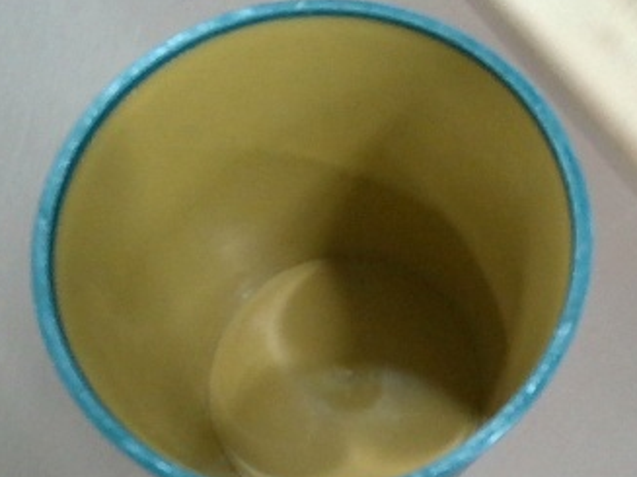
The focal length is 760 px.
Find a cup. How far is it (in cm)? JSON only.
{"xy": [310, 256], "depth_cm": 17.8}
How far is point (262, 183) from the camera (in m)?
0.15
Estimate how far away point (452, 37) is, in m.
0.12
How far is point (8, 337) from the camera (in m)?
0.30
